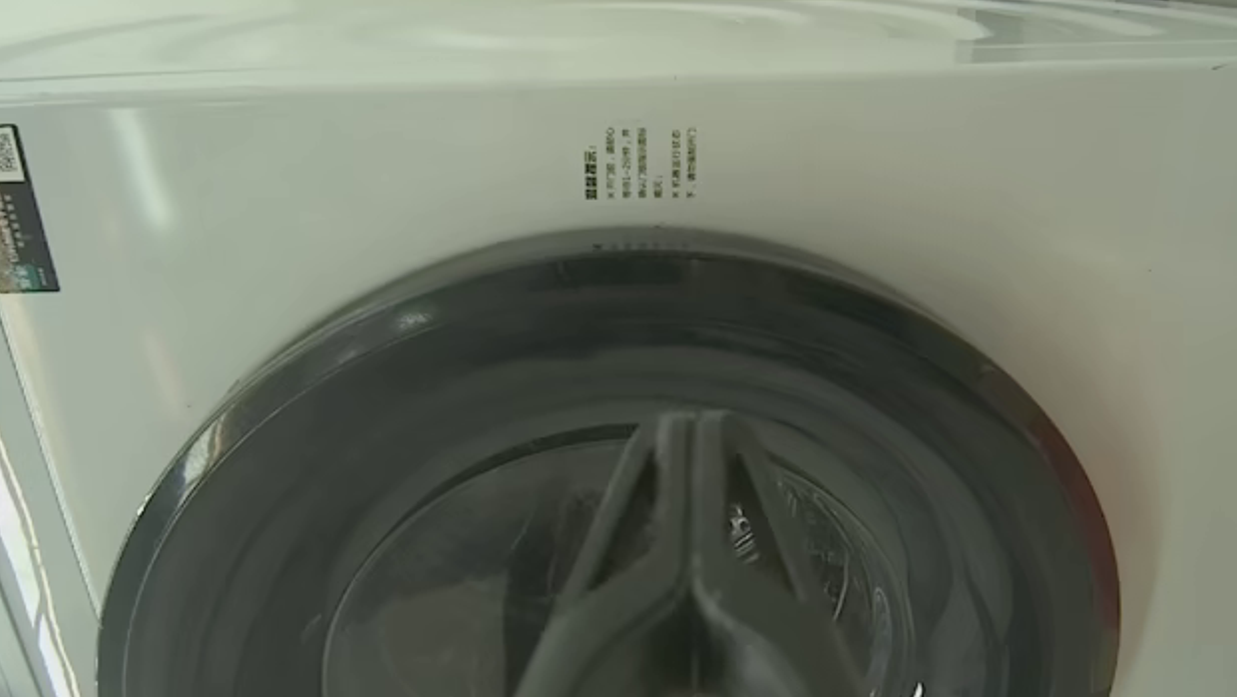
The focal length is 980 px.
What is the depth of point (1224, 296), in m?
0.460
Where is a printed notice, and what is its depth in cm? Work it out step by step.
Pixel: (643, 158)
Opposite edges: (581, 161), (701, 161)
Apparent size = 701 − 581 = 120 px
Real size ≈ 4.8 cm
Distance from the camera = focal length × real size ÷ apparent size = 980 × 4.8 ÷ 120 = 39.2 cm
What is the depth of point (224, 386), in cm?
41.7
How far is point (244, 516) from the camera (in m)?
0.414
